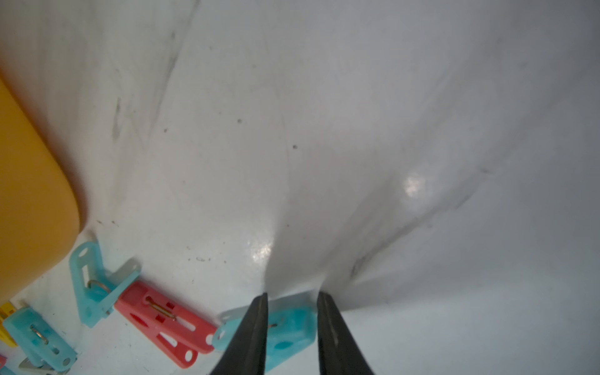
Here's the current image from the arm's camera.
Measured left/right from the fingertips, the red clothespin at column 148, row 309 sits 7.6 cm left.
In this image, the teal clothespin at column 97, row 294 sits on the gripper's left.
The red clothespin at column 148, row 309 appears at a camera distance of 11.0 cm.
